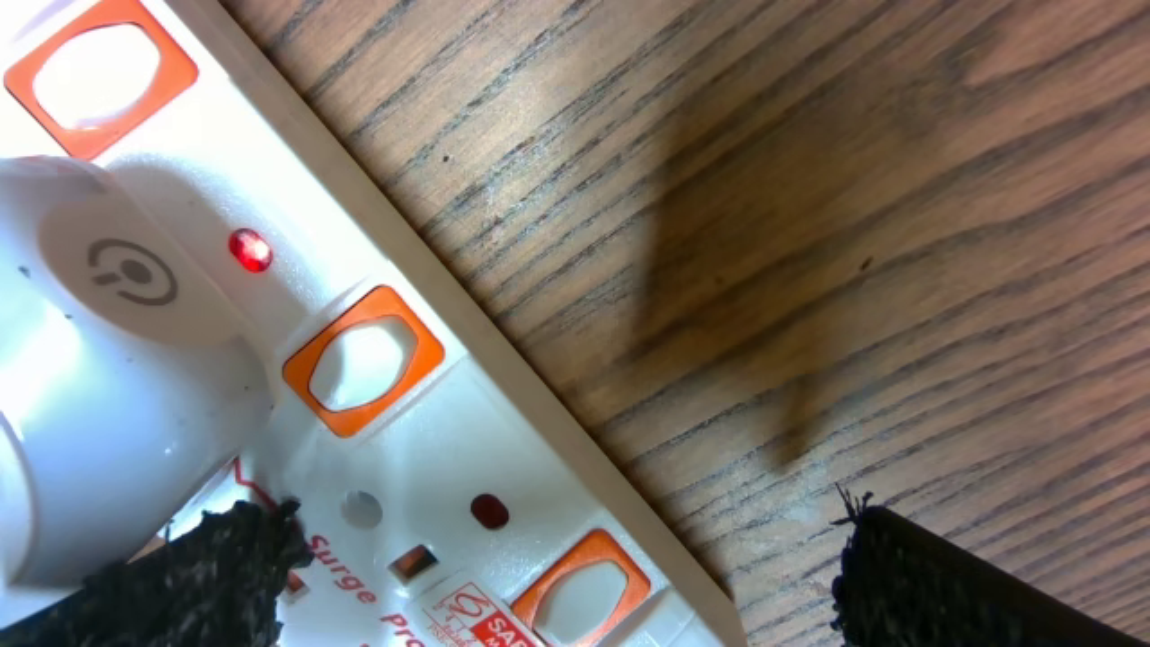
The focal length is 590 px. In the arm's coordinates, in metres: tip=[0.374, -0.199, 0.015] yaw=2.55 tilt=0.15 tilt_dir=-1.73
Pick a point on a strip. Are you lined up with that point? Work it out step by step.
Strip: pixel (450, 469)
Spot straight below the gripper: (570, 522)
Error right in the image ≈ -0.020 m
Error up in the image ≈ 0.010 m
Image right, in the arm's axes = (cos(yaw), sin(yaw)) = (cos(2.55), sin(2.55)) = (-0.830, 0.558)
Image up, in the arm's axes = (-sin(yaw), cos(yaw)) = (-0.558, -0.830)
Move = error right × image right + error up × image up = -0.020 × (-0.830, 0.558) + 0.010 × (-0.558, -0.830) = (0.011, -0.019) m
New position = tip + move = (0.374, -0.199) + (0.011, -0.019) = (0.385, -0.218) m
Length of the move = √(0.011² + (-0.019)²) = 0.022 m
Lined up (within 0.02 m)? 0.022 ≥ 0.02, so no
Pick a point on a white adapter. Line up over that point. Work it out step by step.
White adapter: pixel (90, 360)
Spot straight below the gripper: (570, 522)
Error right in the image ≈ -0.047 m
Error up in the image ≈ 0.039 m
Image right, in the arm's axes = (cos(yaw), sin(yaw)) = (cos(2.55), sin(2.55)) = (-0.830, 0.558)
Image up, in the arm's axes = (-sin(yaw), cos(yaw)) = (-0.558, -0.830)
Move = error right × image right + error up × image up = -0.047 × (-0.830, 0.558) + 0.039 × (-0.558, -0.830) = (0.017, -0.059) m
New position = tip + move = (0.374, -0.199) + (0.017, -0.059) = (0.391, -0.258) m
Length of the move = √(0.017² + (-0.059)²) = 0.061 m
Lined up before the move (within 0.02 m)? 0.061 ≥ 0.02, so no
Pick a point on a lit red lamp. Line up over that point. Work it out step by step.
Lit red lamp: pixel (248, 250)
Spot straight below the gripper: (570, 522)
Error right in the image ≈ -0.050 m
Error up in the image ≈ 0.045 m
Image right, in the arm's axes = (cos(yaw), sin(yaw)) = (cos(2.55), sin(2.55)) = (-0.830, 0.558)
Image up, in the arm's axes = (-sin(yaw), cos(yaw)) = (-0.558, -0.830)
Move = error right × image right + error up × image up = -0.050 × (-0.830, 0.558) + 0.045 × (-0.558, -0.830) = (0.016, -0.065) m
New position = tip + move = (0.374, -0.199) + (0.016, -0.065) = (0.390, -0.264) m
Length of the move = √(0.016² + (-0.065)²) = 0.067 m
Lined up before the move (within 0.02 m)? 0.067 ≥ 0.02, so no
